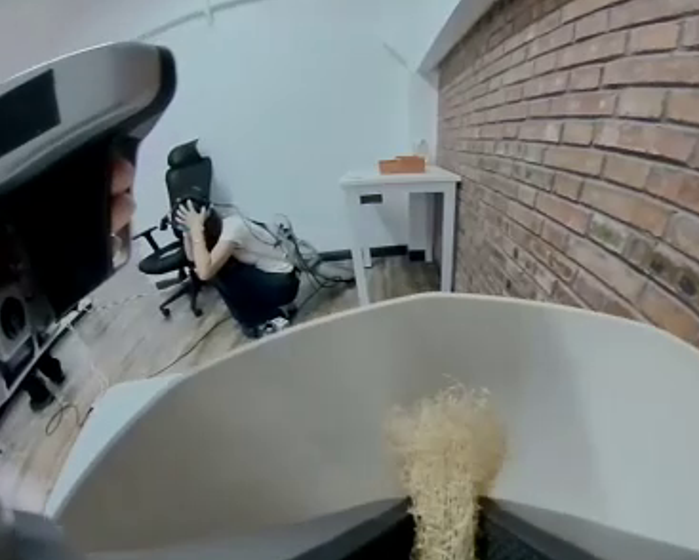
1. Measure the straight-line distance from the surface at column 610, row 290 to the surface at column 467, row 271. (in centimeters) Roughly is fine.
about 101 cm
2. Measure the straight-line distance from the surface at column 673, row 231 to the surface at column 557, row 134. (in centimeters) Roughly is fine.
about 42 cm
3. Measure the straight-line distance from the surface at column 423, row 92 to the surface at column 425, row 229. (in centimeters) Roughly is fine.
about 104 cm
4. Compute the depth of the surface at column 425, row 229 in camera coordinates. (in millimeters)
about 2387 mm
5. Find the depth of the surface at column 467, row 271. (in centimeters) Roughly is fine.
about 139 cm
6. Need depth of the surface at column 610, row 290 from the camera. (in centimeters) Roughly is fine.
about 39 cm
